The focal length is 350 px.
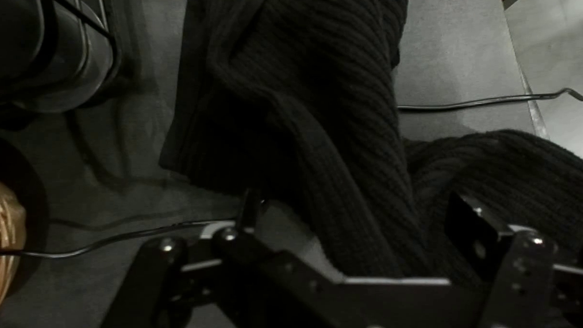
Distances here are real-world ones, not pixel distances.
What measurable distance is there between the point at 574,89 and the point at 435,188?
50.59 inches

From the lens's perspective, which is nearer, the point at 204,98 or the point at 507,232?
the point at 507,232

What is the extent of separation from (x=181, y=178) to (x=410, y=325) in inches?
9.61

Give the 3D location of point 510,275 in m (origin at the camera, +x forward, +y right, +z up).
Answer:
(0.090, 0.056, -0.029)

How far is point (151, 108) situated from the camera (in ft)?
0.967

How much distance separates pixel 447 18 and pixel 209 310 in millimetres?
298

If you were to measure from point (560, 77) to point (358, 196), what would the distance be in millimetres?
1319

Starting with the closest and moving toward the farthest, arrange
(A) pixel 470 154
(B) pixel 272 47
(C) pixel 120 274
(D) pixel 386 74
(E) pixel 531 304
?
(E) pixel 531 304 → (D) pixel 386 74 → (A) pixel 470 154 → (B) pixel 272 47 → (C) pixel 120 274

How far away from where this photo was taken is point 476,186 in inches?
7.41

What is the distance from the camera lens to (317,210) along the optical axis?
5.51 inches

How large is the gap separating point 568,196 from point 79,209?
35.2 cm

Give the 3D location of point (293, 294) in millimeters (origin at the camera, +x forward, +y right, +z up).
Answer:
(82, 0, -30)

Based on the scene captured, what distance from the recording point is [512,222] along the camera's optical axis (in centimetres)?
19.5

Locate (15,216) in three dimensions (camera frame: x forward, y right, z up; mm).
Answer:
(266, -209, -40)

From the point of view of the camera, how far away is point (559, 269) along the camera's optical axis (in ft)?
0.359

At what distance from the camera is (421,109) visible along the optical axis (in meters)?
0.270

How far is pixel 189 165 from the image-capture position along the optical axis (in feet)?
0.886

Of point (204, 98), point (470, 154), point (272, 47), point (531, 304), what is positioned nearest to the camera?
point (531, 304)

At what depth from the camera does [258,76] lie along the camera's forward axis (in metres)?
0.213

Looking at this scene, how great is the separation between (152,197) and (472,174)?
9.43 inches

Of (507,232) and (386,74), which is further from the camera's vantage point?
(386,74)

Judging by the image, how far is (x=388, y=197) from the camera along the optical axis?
0.132m

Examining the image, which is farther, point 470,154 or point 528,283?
point 470,154
